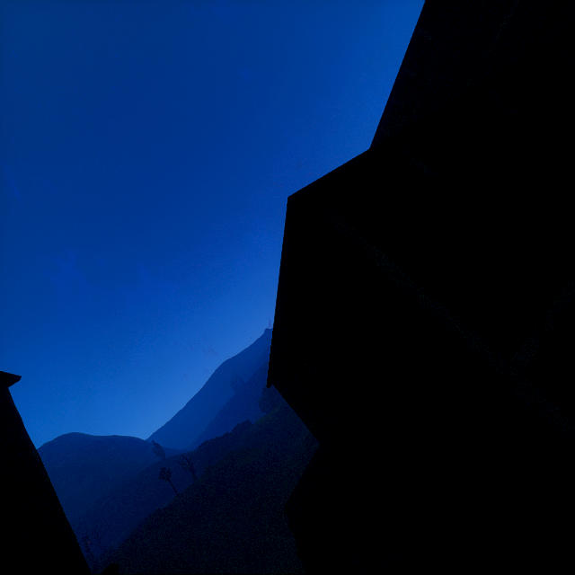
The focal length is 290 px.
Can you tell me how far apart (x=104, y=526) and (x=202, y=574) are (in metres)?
35.2

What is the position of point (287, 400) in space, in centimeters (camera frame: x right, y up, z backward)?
(-2, -440, -1121)

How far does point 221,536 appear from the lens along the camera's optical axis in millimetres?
21109

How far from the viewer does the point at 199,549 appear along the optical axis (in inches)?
784

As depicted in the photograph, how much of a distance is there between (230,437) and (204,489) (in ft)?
67.2

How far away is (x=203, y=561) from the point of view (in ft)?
62.9

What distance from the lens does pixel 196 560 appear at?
62.8ft

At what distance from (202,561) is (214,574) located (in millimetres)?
1235

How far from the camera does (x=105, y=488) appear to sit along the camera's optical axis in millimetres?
51812

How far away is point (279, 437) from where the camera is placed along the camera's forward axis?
40.7 meters

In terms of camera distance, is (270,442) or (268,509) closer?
(268,509)

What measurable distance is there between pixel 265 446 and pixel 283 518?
17873 millimetres

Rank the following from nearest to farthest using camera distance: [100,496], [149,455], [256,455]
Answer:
1. [256,455]
2. [100,496]
3. [149,455]

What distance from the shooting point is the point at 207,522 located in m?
22.3

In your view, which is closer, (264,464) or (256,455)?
(264,464)

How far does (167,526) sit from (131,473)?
139ft

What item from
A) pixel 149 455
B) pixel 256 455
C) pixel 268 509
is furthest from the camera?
pixel 149 455

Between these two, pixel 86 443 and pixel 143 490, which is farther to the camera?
pixel 86 443

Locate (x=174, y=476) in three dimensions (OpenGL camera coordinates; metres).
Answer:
(-18.94, -31.76, -48.28)

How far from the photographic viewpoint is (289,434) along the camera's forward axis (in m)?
40.7

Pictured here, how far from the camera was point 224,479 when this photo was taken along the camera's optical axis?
2806 cm

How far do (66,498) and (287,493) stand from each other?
53.8 meters

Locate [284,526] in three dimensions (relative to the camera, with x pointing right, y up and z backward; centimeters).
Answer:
(-23, -1715, -2059)
